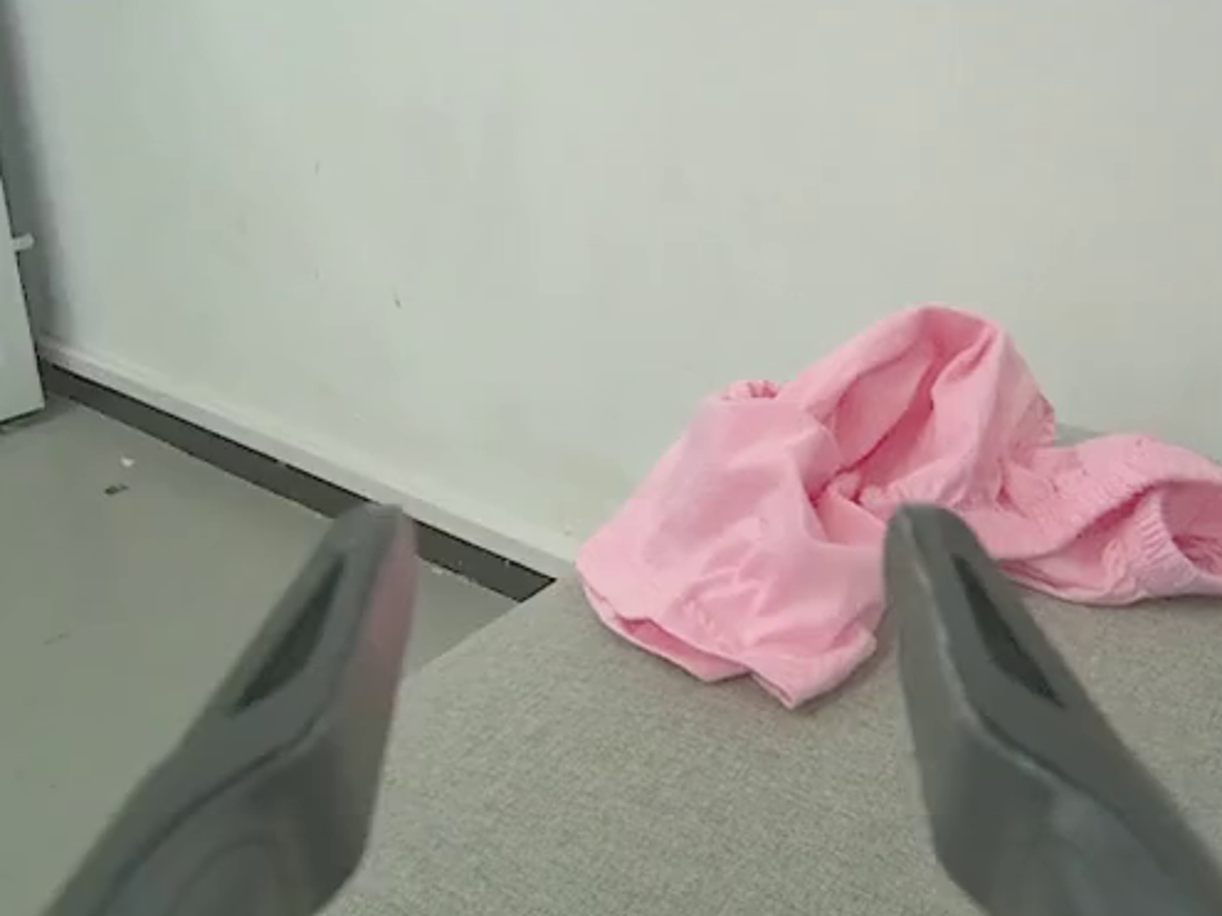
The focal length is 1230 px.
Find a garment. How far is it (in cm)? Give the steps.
Pixel: (736, 556)
Edges: (580, 577), (1133, 437)
Span in pixels = √((1133 − 580)² + (577 − 437)²) = 570 px
Real span ≈ 20.5 cm
Depth = focal length × real span / span in pixels = 1230 × 20.5 / 570 = 44.2 cm
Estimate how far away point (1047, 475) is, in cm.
44.0
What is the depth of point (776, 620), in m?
0.385
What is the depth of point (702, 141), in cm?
85.6
